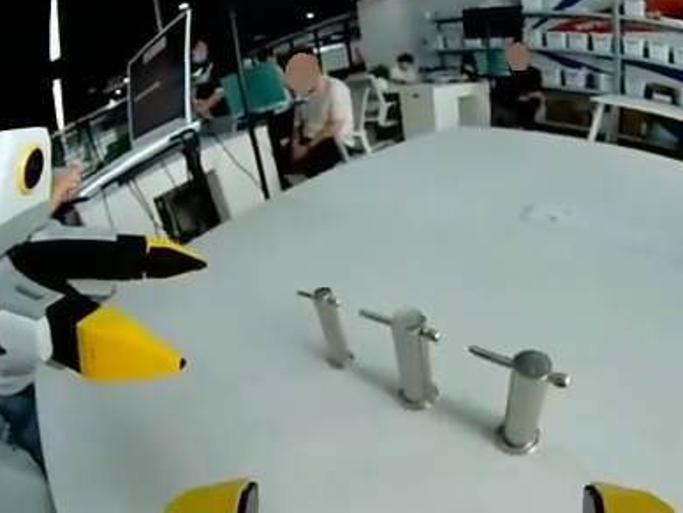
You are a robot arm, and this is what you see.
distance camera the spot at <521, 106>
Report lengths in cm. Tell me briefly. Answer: The depth is 366.3 cm.
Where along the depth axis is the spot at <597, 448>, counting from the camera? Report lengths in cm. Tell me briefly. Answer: 15.4 cm from the camera.
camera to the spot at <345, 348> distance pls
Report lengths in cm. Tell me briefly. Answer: 26.1 cm, roughly.
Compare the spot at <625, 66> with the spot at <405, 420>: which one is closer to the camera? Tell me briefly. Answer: That would be the spot at <405, 420>.
